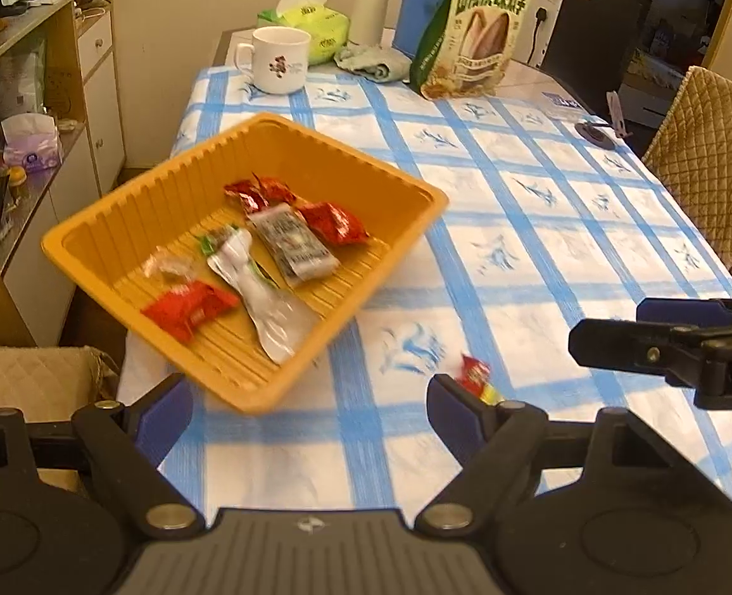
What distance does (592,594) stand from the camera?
45 mm

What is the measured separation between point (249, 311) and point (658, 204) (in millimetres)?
671

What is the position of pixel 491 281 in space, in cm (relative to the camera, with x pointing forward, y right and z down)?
(44.8, 12.2, -1.4)

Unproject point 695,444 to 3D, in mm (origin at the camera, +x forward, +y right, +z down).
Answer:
(364, 327, 148)

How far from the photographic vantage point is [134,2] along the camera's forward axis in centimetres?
107.5

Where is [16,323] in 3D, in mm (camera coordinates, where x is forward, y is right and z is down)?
(745, -681, 64)

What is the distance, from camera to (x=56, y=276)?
0.938m

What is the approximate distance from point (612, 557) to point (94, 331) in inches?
50.41

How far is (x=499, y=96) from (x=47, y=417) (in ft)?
3.022

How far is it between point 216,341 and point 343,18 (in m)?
0.629

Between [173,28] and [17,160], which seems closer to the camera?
[17,160]

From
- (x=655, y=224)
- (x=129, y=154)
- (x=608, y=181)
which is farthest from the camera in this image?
(x=129, y=154)

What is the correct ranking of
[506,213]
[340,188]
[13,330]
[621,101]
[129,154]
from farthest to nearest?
[621,101]
[129,154]
[13,330]
[506,213]
[340,188]

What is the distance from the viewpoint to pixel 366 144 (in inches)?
22.46

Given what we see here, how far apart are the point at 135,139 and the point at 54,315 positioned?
77.6 centimetres

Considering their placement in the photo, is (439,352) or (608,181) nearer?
(439,352)

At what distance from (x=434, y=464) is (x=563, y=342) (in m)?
0.184

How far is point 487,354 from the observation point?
38.9 centimetres

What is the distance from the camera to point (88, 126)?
3.468ft

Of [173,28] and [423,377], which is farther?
[173,28]

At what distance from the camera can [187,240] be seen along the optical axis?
401 millimetres

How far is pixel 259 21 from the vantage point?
666mm

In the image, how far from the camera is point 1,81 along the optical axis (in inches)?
32.04
